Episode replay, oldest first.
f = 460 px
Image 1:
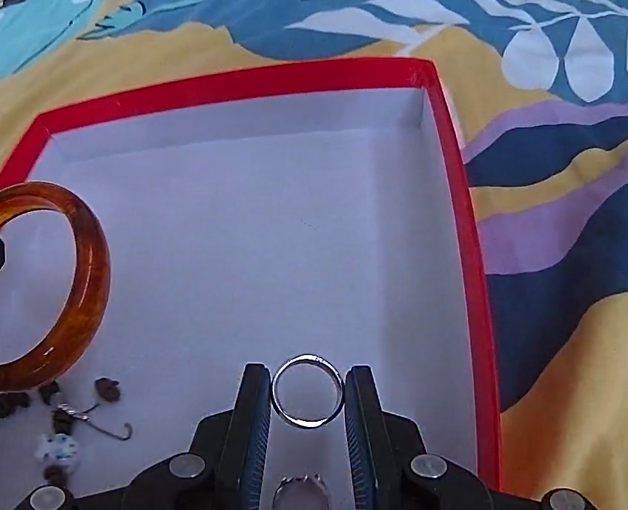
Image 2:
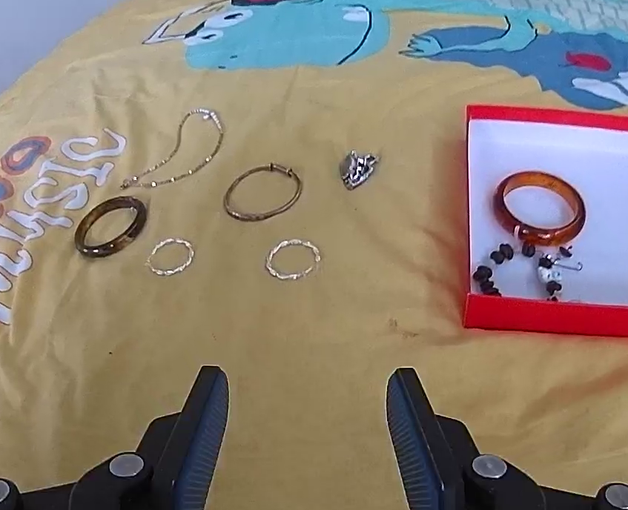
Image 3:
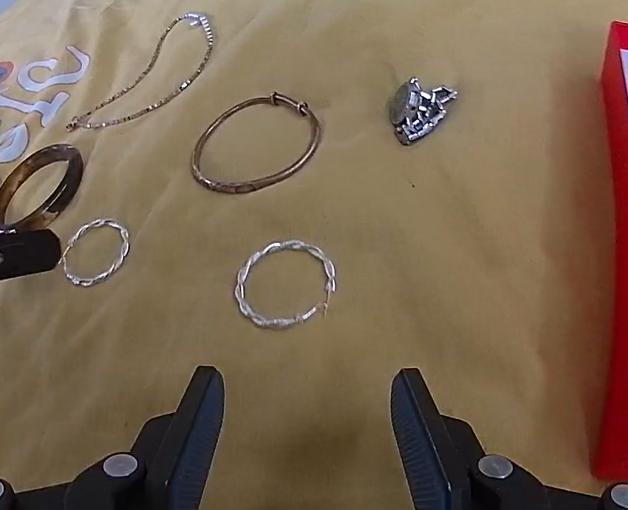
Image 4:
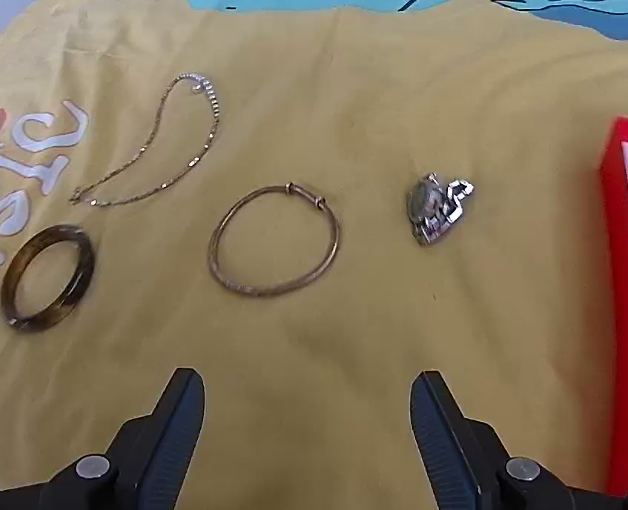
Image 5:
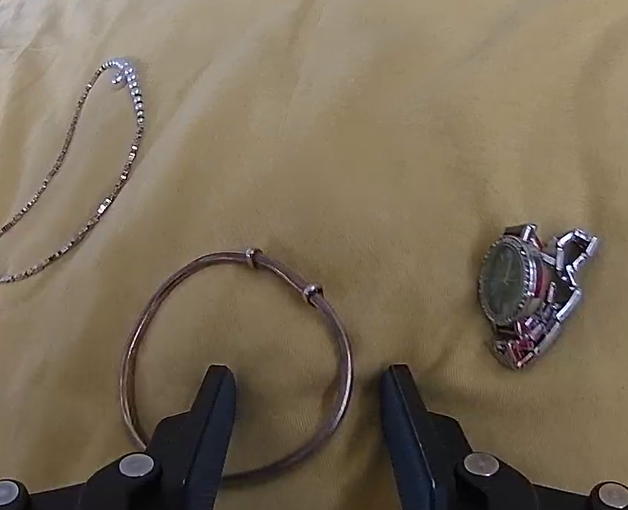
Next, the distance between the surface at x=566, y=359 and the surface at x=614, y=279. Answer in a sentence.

My estimate is 1.0 inches.

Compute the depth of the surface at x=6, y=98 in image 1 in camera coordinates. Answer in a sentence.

It's roughly 12.3 inches from the lens.

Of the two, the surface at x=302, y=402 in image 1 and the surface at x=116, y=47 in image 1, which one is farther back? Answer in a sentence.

The surface at x=116, y=47 in image 1 is deeper.

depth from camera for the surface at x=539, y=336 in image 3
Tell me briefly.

Close to 5.6 inches.

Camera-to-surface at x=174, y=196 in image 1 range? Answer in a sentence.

The depth is 8.2 inches.

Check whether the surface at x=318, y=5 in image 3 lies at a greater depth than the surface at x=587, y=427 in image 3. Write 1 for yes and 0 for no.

1

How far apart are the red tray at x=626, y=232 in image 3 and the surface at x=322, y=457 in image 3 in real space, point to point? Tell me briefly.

Somewhere around 5.3 inches.

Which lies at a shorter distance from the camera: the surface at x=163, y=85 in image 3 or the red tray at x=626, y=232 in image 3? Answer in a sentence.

The red tray at x=626, y=232 in image 3 is closer to the camera.

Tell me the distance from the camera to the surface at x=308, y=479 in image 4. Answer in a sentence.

I'd say 6.5 inches.

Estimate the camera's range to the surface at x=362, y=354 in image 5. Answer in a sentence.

Its depth is about 4.3 inches.

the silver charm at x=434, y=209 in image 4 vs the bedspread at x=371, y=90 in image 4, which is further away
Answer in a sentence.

The bedspread is further.

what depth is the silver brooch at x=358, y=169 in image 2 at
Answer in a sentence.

That's 15.7 inches.

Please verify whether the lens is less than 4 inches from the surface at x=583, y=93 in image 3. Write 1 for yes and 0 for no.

0

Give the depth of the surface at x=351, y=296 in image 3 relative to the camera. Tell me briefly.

About 6.7 inches.

